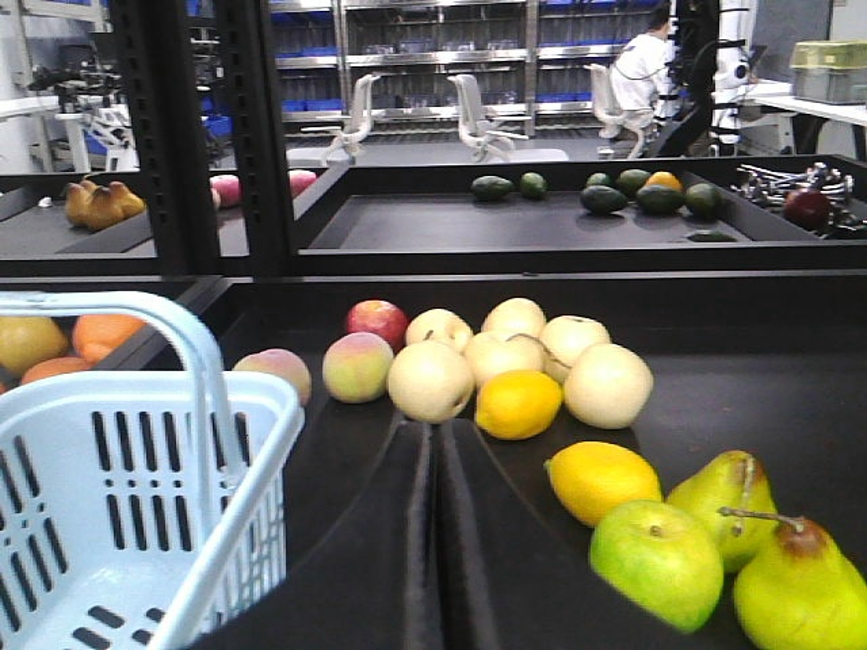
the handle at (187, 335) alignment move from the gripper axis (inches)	4 to the left and 2 down
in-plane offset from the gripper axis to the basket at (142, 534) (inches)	8 to the left and 10 down
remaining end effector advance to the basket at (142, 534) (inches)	11
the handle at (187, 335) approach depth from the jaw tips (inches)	7
